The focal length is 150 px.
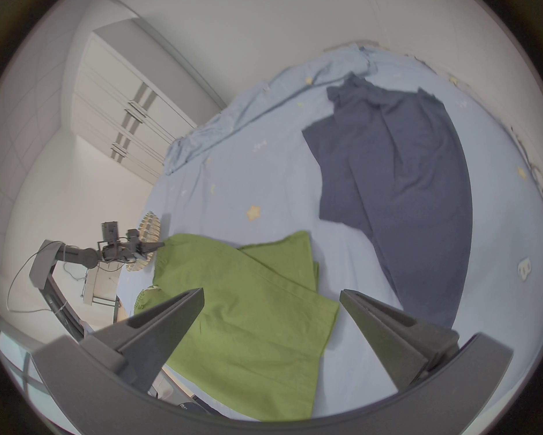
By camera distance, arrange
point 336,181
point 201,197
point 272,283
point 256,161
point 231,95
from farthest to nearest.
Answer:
point 231,95 > point 201,197 > point 256,161 > point 336,181 > point 272,283

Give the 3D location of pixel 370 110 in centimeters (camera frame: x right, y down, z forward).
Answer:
(23.2, -24.8, 26.6)

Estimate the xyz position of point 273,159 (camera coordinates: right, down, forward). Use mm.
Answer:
(7, -147, 368)

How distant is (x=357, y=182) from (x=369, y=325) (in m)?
0.212

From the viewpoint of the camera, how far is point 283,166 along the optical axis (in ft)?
1.109

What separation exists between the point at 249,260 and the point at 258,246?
30 mm

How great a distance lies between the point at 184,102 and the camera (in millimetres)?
1014

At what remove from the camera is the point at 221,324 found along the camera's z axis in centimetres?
22.2

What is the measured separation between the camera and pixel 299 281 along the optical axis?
195 mm

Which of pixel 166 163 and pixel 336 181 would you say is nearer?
pixel 336 181

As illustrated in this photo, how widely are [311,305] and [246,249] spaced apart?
0.477 feet

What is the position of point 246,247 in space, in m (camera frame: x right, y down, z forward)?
(-0.045, 0.055, 0.266)

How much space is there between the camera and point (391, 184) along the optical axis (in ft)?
0.614

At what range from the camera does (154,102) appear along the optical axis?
0.882 meters

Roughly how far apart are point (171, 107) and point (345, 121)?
4.648 ft

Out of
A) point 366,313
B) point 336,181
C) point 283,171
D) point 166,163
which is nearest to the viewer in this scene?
point 366,313

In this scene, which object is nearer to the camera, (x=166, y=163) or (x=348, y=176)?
(x=348, y=176)

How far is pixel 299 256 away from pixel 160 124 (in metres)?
1.699

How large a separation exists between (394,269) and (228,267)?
24.7 centimetres

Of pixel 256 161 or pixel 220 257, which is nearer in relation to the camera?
pixel 220 257

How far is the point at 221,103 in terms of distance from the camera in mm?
1377

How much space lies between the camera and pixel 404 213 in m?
0.159

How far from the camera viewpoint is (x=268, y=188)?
0.329 metres
